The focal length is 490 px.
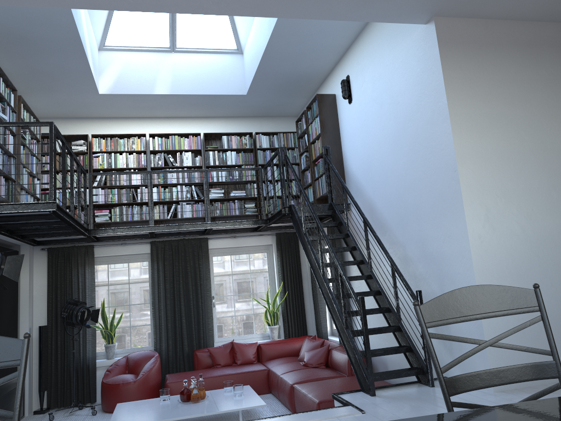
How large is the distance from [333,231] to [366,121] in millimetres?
1776

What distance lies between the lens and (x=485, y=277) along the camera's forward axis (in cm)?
409

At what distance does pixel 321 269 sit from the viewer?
17.4ft

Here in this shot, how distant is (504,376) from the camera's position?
1.41 metres

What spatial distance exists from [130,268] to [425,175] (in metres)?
5.25

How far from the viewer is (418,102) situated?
4.83 metres

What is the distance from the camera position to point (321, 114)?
6.93 meters

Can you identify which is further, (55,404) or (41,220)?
(55,404)

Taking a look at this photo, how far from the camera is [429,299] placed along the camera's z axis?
479 cm

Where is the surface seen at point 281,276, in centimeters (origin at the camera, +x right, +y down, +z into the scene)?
(2, 144, 825)

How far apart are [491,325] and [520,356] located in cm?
35

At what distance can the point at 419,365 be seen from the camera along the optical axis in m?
4.46

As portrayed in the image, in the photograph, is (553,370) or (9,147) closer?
(553,370)

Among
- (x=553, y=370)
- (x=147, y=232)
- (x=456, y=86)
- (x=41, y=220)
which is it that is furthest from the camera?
(x=147, y=232)

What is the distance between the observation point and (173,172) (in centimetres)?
739

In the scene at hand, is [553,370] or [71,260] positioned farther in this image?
[71,260]

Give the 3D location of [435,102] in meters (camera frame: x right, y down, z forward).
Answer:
(1.45, -0.82, 4.54)

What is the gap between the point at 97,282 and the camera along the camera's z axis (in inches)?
308

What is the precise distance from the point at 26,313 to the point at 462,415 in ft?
24.5

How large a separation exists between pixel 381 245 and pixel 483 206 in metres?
1.21

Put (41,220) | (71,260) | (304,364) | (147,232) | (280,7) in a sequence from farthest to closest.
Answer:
(71,260) > (147,232) > (304,364) > (41,220) > (280,7)

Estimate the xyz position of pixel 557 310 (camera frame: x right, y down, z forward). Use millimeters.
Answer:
(2387, 1030, 4184)

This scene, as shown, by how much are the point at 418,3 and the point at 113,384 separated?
237 inches
